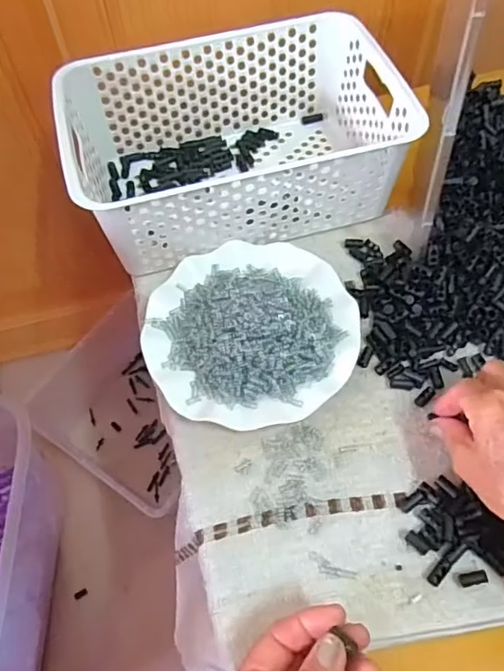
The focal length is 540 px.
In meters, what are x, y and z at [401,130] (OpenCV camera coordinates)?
(0.138, -0.189, 0.496)

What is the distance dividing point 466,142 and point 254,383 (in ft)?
0.93

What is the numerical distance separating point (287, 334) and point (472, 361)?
0.16m

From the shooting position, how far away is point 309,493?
416 mm

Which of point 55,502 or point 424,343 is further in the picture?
point 55,502

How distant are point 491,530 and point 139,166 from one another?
0.49 meters

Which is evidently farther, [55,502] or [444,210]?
[55,502]

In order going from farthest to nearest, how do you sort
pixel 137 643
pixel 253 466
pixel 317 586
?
pixel 137 643 > pixel 253 466 > pixel 317 586

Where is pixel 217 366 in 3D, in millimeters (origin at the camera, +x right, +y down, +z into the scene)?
(-28, 25, 444)

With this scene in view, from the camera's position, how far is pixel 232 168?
1.945 feet

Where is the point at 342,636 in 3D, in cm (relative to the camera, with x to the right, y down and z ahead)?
(5.5, 18.2, 32.6)

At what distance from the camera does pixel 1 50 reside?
22.49 inches

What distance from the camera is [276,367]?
441 millimetres

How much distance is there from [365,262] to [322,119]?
217mm

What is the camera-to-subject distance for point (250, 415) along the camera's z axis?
435 millimetres

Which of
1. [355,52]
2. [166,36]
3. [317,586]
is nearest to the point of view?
[317,586]

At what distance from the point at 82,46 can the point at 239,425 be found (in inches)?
17.94

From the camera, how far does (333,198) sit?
1.649ft

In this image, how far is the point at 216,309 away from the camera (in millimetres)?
457

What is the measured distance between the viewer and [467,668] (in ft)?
2.43

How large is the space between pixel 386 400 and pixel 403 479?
0.07 metres

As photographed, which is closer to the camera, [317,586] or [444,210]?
[317,586]

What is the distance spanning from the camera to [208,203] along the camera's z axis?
46.1 cm
